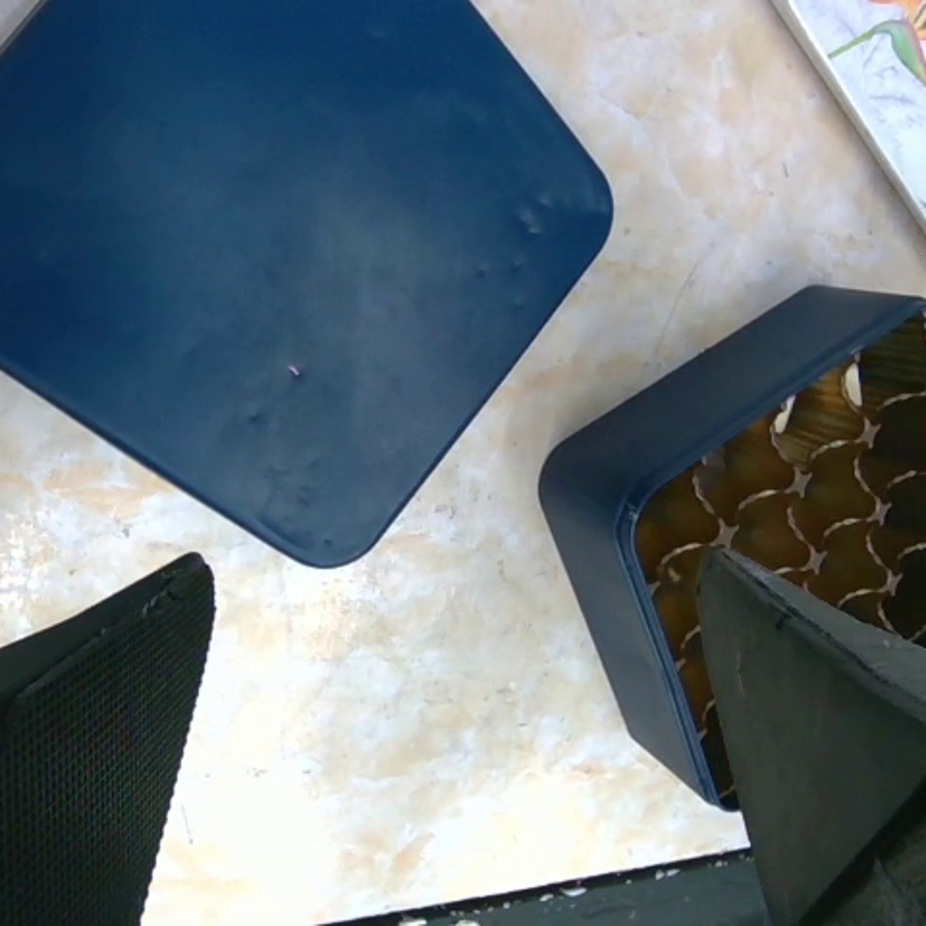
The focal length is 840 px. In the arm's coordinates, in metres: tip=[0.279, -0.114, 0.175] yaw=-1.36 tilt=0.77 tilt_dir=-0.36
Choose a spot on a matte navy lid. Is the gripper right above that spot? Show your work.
Matte navy lid: pixel (245, 213)
Spot straight below the gripper: (246, 424)
Offset right in the image ~ 0.003 m
Offset up in the image ~ 0.068 m
Image right, in the arm's axes = (cos(yaw), sin(yaw)) = (cos(-1.36), sin(-1.36)) = (0.209, -0.978)
Image up, in the arm's axes = (-sin(yaw), cos(yaw)) = (0.978, 0.209)
Move = offset right * image right + offset up * image up = 0.003 * (0.209, -0.978) + 0.068 * (0.978, 0.209) = (0.067, 0.011) m
Goal = tip + move = (0.279, -0.114) + (0.067, 0.011) = (0.346, -0.103) m
Length of the move = sqrt(0.067**2 + 0.011**2) = 0.068 m
Lined up (within 0.02 m)? 0.068 >= 0.02, so no
